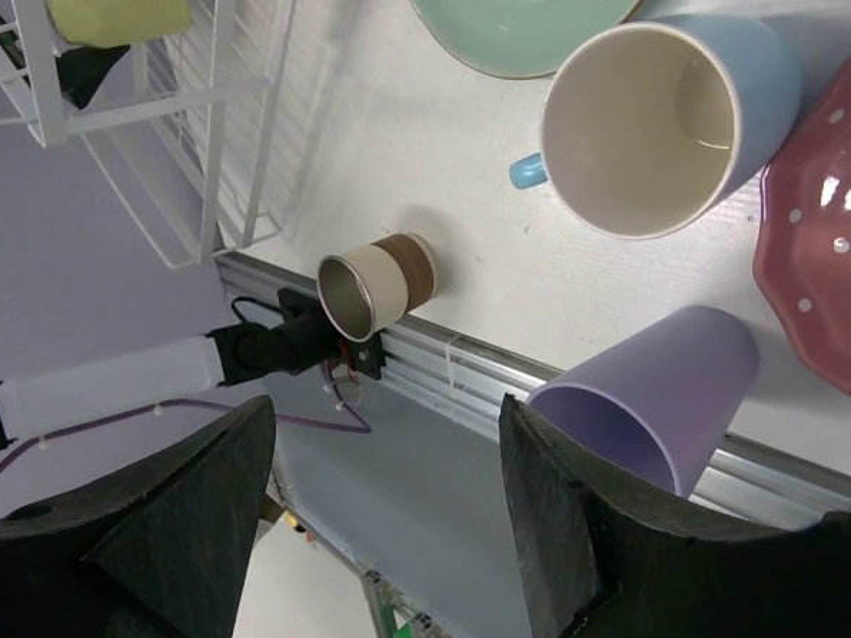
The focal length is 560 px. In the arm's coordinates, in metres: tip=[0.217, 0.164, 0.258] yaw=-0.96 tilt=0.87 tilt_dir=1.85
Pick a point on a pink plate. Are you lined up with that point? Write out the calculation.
Pink plate: pixel (801, 265)
Spot straight below the gripper: (761, 185)
Error right in the image: about 0.032 m
Error up in the image: about -0.029 m
Image right, in the arm's axes = (cos(yaw), sin(yaw)) = (cos(-0.96), sin(-0.96)) = (0.574, -0.819)
Image up, in the arm's axes = (-sin(yaw), cos(yaw)) = (0.819, 0.574)
Move = error right * image right + error up * image up = 0.032 * (0.574, -0.819) + (-0.029) * (0.819, 0.574) = (-0.005, -0.043) m
Target = tip + move = (0.217, 0.164) + (-0.005, -0.043) = (0.212, 0.121) m
Distance to move = sqrt((-0.005)^2 + (-0.043)^2) = 0.043 m
Lined up (within 0.02 m)? 0.043 >= 0.02, so no
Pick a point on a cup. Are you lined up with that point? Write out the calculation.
Cup: pixel (665, 113)
Spot straight below the gripper: (761, 185)
Error right in the image: about -0.049 m
Error up in the image: about 0.029 m
Image right, in the arm's axes = (cos(yaw), sin(yaw)) = (cos(-0.96), sin(-0.96)) = (0.574, -0.819)
Image up, in the arm's axes = (-sin(yaw), cos(yaw)) = (0.819, 0.574)
Move = error right * image right + error up * image up = -0.049 * (0.574, -0.819) + 0.029 * (0.819, 0.574) = (-0.004, 0.057) m
Target = tip + move = (0.217, 0.164) + (-0.004, 0.057) = (0.213, 0.221) m
Distance to move = sqrt((-0.004)^2 + 0.057^2) = 0.057 m
Lined up (within 0.02 m)? 0.057 >= 0.02, so no
